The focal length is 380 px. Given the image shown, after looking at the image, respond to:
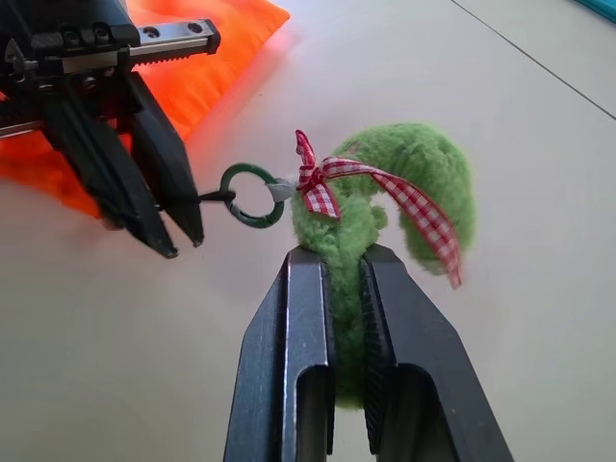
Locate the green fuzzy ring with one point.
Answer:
(437, 171)

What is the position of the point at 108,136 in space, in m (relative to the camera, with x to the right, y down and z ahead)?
(-0.069, -0.033, 0.133)

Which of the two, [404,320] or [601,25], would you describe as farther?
[601,25]

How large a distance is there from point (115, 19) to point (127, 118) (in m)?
0.035

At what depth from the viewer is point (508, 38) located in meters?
0.305

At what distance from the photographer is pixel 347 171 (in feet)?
0.312

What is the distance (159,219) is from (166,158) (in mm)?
26

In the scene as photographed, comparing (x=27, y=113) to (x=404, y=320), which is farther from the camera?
(x=27, y=113)

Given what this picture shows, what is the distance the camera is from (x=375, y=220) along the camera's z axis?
0.097 m

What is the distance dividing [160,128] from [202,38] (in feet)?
0.167

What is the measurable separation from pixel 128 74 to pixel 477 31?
0.933ft

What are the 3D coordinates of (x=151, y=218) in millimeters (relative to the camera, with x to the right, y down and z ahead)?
(-53, -4, 131)

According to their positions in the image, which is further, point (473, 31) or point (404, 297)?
point (473, 31)

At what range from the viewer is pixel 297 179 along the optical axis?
10.3cm

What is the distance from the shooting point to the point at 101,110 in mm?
146

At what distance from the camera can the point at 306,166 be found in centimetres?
9.8

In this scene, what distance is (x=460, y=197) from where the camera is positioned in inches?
3.94

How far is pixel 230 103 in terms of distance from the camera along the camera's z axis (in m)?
0.249
